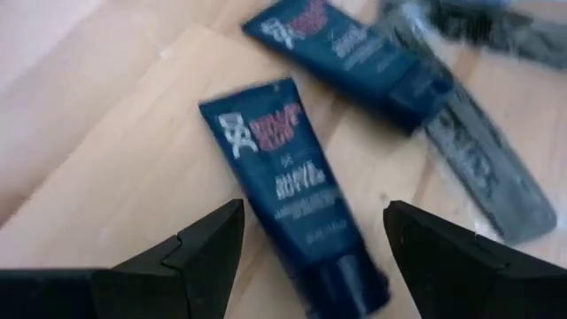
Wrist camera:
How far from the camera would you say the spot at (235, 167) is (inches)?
4.2 in.
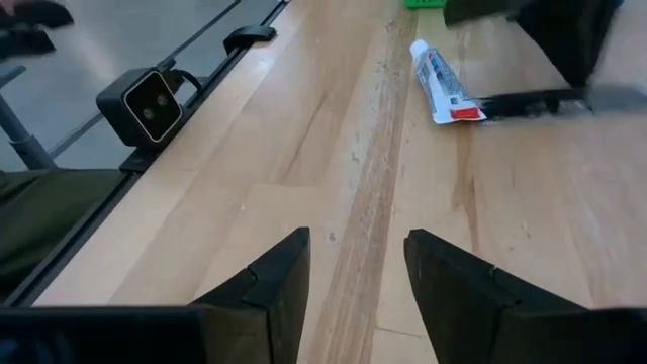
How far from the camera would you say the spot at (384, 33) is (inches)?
14.0 in.
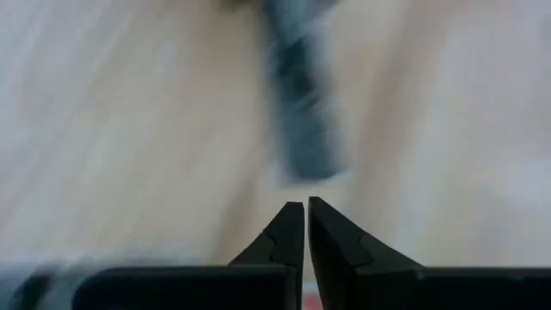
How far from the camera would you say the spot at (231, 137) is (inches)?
5.1 in.
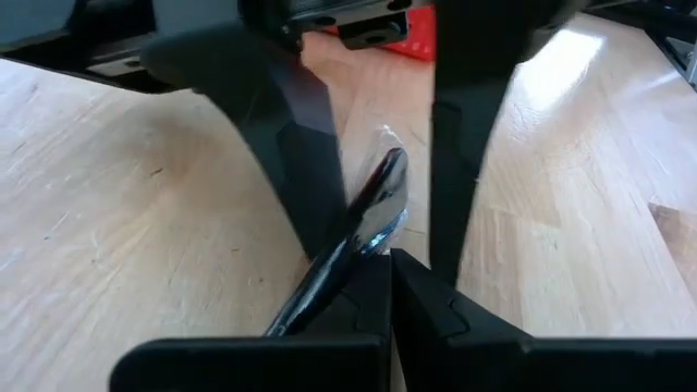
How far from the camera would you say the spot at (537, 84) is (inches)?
5.5 in.
